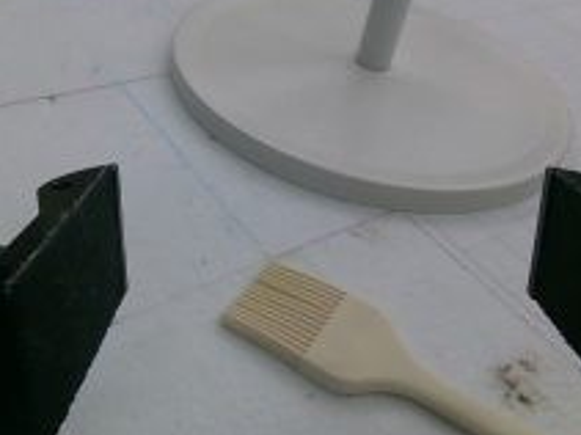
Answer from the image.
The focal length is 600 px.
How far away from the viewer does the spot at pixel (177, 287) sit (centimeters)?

19.3

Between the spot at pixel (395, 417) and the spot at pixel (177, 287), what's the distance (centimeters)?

7.6

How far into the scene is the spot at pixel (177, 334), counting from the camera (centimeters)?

18.1

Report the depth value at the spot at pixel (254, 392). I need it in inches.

6.7

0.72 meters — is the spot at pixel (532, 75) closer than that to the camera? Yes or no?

Yes

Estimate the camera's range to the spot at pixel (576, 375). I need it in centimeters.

19.7

